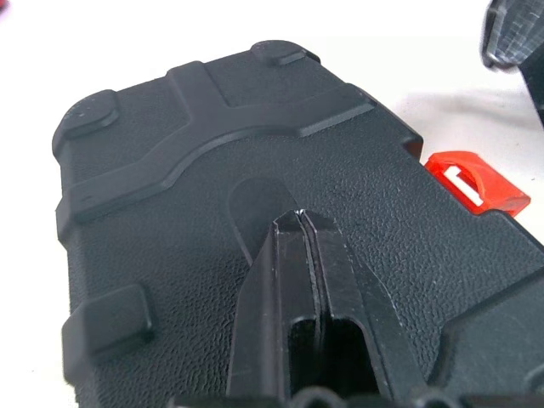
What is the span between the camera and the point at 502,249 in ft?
0.309

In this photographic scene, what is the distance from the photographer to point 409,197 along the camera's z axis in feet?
0.353

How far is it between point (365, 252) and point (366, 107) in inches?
2.66

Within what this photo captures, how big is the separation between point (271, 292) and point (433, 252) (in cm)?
5.7

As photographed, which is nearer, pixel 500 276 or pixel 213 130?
pixel 500 276

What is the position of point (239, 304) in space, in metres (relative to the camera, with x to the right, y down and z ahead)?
(-0.006, 0.020, 0.068)

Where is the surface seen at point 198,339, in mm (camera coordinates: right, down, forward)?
(-19, 35, 87)

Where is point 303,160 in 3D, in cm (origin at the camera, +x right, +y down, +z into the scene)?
(1.1, -1.6, 12.1)

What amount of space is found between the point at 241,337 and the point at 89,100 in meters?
0.147

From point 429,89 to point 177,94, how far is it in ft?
0.545

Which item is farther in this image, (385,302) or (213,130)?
(213,130)

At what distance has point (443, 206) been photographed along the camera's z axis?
104mm

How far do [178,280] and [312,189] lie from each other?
0.051 m

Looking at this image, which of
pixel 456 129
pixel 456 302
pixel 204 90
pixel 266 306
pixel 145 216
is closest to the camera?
pixel 266 306

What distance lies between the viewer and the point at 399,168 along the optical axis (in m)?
0.115

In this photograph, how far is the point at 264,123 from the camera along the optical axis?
132 millimetres

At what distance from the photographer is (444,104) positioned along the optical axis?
0.211 metres

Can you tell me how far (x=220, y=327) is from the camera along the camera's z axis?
8.6cm

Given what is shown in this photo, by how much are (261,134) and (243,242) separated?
0.164 feet

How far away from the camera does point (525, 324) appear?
3.12 inches

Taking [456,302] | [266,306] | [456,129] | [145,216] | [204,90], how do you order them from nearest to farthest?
[266,306]
[456,302]
[145,216]
[204,90]
[456,129]

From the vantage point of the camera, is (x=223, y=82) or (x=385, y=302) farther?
(x=223, y=82)

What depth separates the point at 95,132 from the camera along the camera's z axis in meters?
0.143
